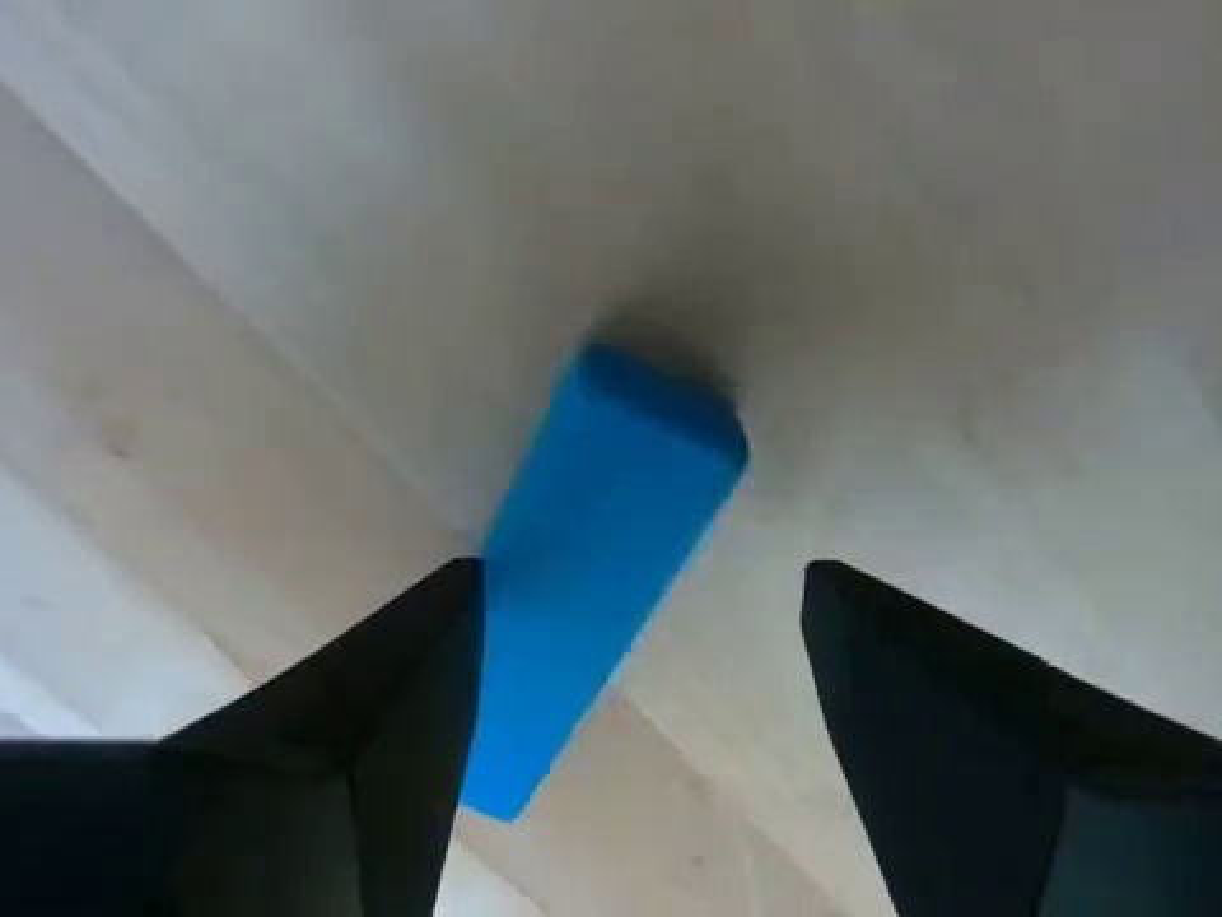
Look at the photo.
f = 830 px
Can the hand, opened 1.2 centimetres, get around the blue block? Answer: no
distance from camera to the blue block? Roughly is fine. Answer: Maybe 11 centimetres.
